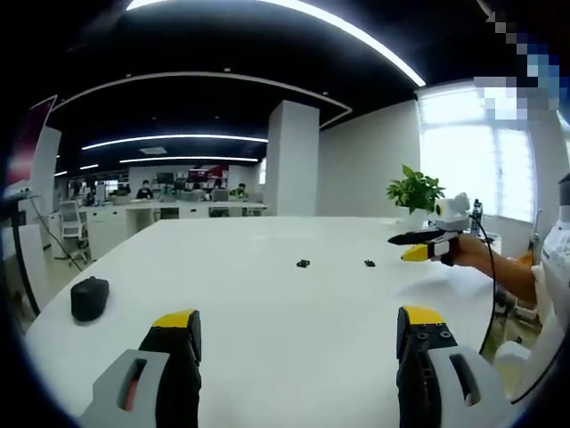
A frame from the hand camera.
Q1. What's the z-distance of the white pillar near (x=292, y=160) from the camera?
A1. 292 cm or so.

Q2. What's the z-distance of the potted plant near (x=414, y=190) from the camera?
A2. 89 cm or so.

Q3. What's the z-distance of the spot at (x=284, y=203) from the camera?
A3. 298 cm or so.

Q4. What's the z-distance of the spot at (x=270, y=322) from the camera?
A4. 19 cm or so.

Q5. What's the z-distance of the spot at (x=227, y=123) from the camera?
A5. 366 cm or so.

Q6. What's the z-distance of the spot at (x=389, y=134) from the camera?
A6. 244 cm or so.

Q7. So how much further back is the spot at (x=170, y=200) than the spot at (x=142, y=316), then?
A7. 223 cm more distance.

